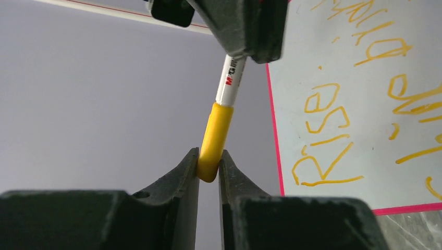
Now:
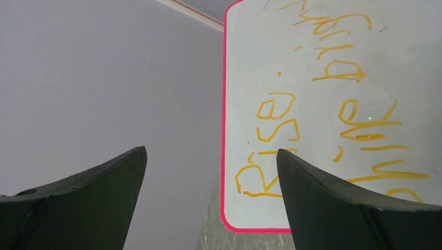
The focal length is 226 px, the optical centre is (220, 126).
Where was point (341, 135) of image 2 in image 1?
[394, 111]
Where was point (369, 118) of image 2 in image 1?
[423, 89]
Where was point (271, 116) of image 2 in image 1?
[318, 109]
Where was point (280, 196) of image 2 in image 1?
[337, 181]
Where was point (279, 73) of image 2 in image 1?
[319, 67]
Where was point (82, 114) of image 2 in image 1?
[156, 140]
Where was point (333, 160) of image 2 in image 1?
[389, 138]
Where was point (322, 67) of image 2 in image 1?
[362, 51]
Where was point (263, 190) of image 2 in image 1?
[320, 179]
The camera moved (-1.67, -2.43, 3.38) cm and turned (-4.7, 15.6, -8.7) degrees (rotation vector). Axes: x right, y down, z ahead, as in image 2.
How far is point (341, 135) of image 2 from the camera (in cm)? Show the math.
Match in image 1: (394, 111)
Lens distortion: small
Without the rotation = (394, 111) rotated by (4.7, -15.6, 8.7) degrees = (313, 114)
Shift in x = 313 - 341 = -28 px
Pixels from centre = 313 - 220 = 93 px
Depth = (focal length × move right - pixels from centre × move ahead) / shift = (226 × (-1.67) - 93 × 3.38) / (-28) = (-377.42 - 314.34) / (-28) = -691.76 / (-28) = 24.7 cm
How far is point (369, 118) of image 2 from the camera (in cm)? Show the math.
Match in image 1: (423, 89)
Lens distortion: small
Without the rotation = (423, 89) rotated by (4.7, -15.6, 8.7) degrees = (337, 100)
Shift in x = 337 - 369 = -32 px
Pixels from centre = 337 - 220 = 117 px
Depth = (focal length × move right - pixels from centre × move ahead) / shift = (226 × (-1.67) - 117 × 3.38) / (-32) = (-377.42 - 395.46) / (-32) = -772.88 / (-32) = 24.2 cm
